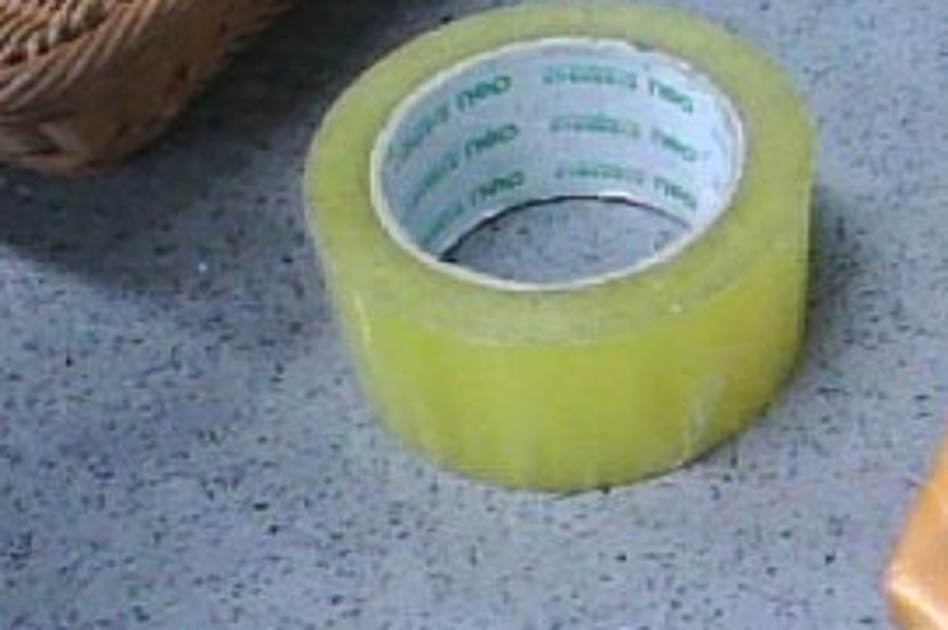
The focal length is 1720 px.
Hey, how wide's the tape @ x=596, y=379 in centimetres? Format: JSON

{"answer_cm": 10.3}

